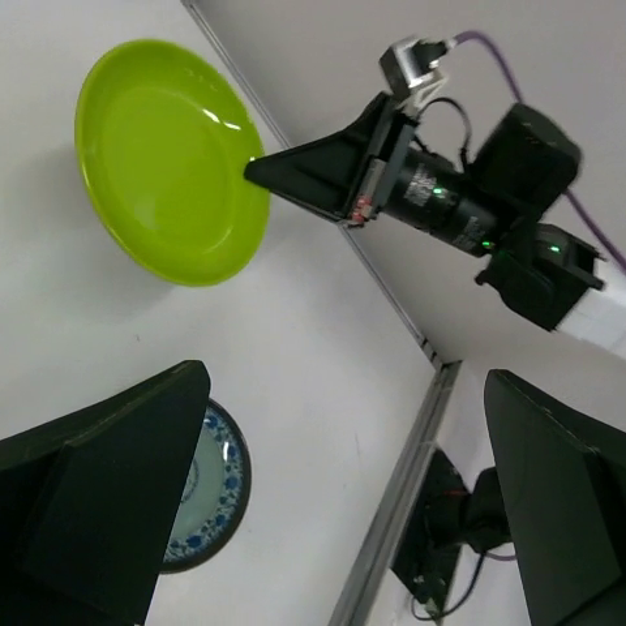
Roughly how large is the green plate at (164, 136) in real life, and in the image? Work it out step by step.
Physical span ≈ 15.1 cm
Opposite edges: (115, 49), (228, 276)
Span in pixels = √((228 − 115)² + (276 − 49)²) = 254 px
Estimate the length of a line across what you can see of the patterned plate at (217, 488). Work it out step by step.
Physical span ≈ 12.3 cm
Opposite edges: (195, 564), (235, 425)
Span in pixels = √((235 − 195)² + (564 − 425)²) = 145 px
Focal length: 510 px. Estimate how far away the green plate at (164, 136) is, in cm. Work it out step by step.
Distance = focal length × physical span ÷ span in pixels = 510 × 15.1 ÷ 254 = 30.3 cm
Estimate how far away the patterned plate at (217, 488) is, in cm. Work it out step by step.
Distance = focal length × physical span ÷ span in pixels = 510 × 12.3 ÷ 145 = 43.3 cm
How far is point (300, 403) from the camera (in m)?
0.582
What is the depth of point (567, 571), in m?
0.088
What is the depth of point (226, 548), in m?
0.461
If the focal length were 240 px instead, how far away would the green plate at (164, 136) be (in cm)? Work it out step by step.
Distance = focal length × physical span ÷ span in pixels = 240 × 15.1 ÷ 254 = 14.3 cm
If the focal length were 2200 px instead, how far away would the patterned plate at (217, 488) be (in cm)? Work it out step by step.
Distance = focal length × physical span ÷ span in pixels = 2200 × 12.3 ÷ 145 = 186.6 cm
